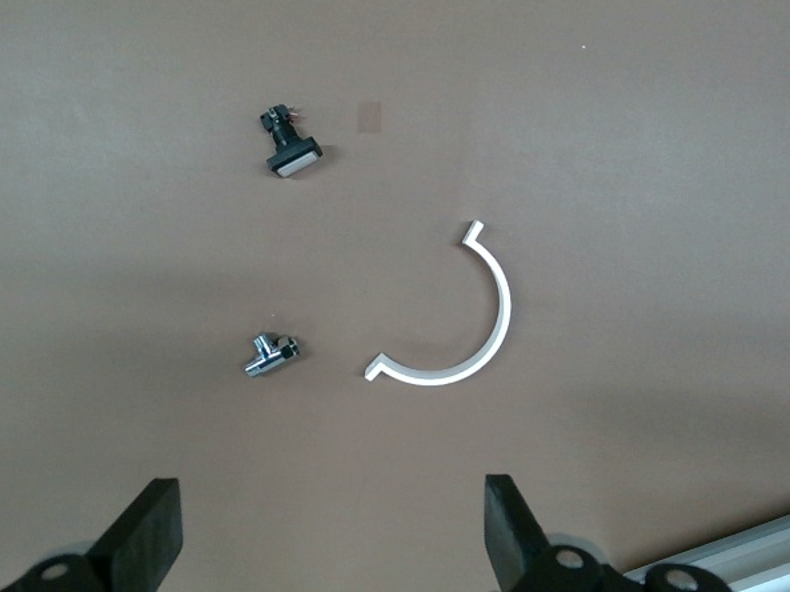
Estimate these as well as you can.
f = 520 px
Prompt: What is the Euclidean distance from the gripper fingertips to the curved strip? Report lengths in m. Just the number.
Response: 0.366

